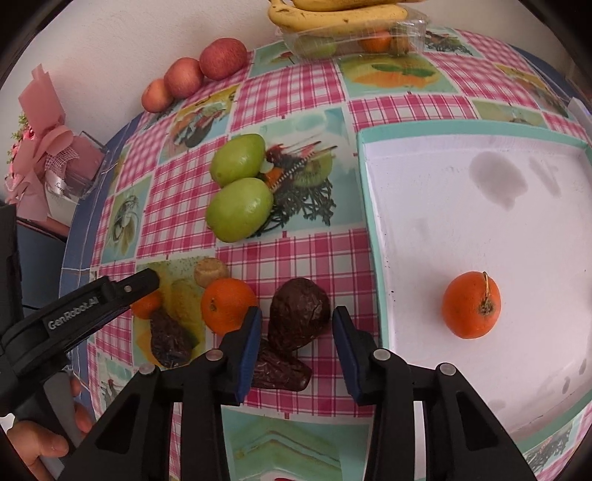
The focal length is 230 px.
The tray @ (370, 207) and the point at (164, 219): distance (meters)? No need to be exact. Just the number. 0.21
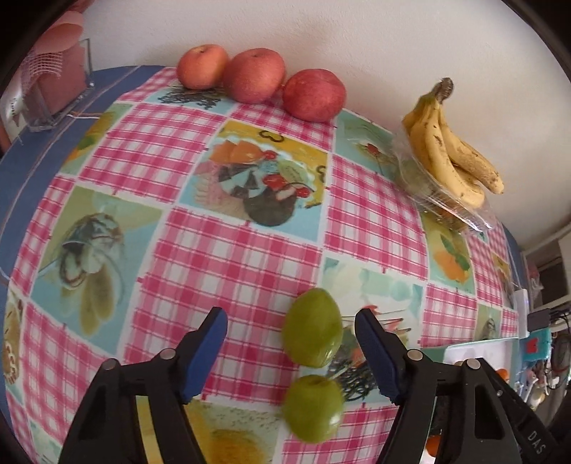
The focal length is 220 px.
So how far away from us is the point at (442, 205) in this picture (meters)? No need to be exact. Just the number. 0.20
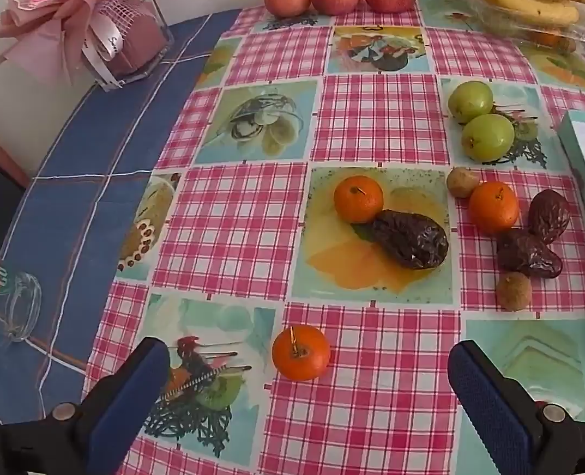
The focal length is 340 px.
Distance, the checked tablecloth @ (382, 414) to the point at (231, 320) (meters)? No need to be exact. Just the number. 0.12
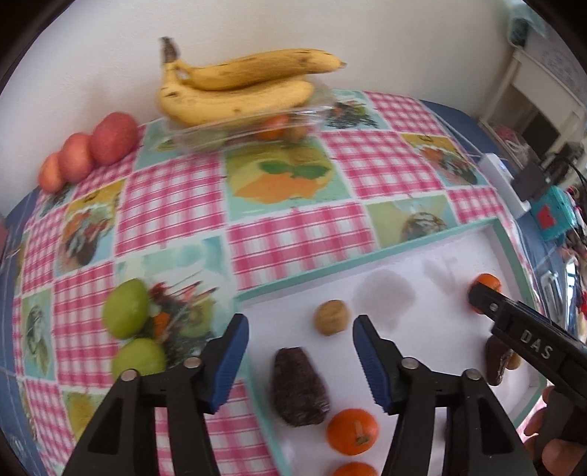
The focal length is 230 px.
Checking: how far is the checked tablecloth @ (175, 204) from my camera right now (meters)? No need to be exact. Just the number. 0.20
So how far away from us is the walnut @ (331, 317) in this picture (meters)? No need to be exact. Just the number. 0.14
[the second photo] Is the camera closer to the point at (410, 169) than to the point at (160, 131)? No
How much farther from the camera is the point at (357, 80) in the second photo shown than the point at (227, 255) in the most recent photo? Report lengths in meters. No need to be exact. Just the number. 0.05
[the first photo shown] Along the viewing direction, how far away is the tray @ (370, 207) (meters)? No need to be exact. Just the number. 0.12
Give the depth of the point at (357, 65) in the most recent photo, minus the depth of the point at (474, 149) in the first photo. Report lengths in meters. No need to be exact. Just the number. 0.18
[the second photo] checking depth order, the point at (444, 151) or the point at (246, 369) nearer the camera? point at (246, 369)
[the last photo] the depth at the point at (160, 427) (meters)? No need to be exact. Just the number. 0.11
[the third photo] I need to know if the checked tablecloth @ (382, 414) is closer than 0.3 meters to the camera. Yes
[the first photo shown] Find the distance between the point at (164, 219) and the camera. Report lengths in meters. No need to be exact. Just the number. 0.21
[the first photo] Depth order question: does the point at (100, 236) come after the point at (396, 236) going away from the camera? Yes
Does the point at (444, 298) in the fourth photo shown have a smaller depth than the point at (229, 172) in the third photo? Yes
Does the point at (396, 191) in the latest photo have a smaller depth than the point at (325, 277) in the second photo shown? No
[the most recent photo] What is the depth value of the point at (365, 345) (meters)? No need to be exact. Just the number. 0.09
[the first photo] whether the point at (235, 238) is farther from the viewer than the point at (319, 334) Yes
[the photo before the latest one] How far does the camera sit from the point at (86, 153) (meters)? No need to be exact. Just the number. 0.39
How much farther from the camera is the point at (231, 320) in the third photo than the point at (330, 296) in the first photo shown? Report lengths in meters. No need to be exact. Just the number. 0.10
